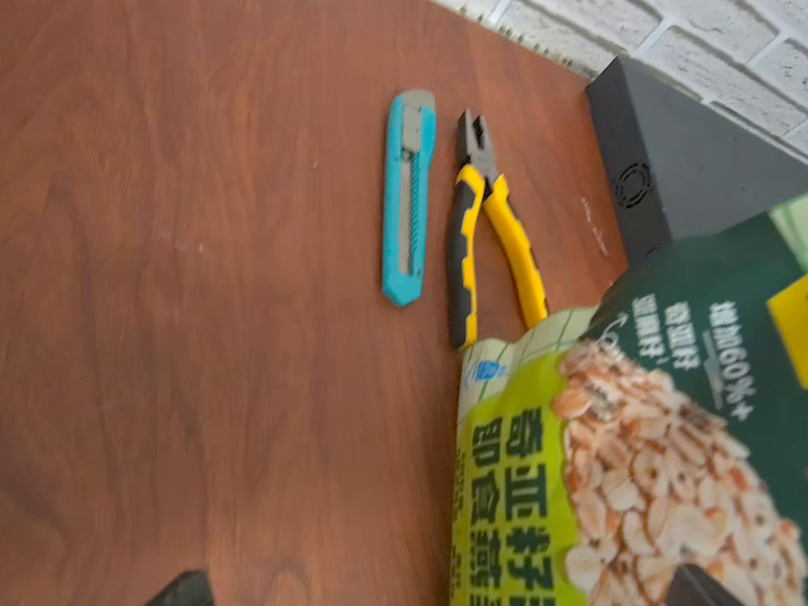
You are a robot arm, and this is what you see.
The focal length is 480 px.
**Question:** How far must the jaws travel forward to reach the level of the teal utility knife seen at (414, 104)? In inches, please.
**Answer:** Around 11 in to go.

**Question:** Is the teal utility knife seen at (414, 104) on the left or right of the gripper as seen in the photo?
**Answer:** Going by the photo, left.

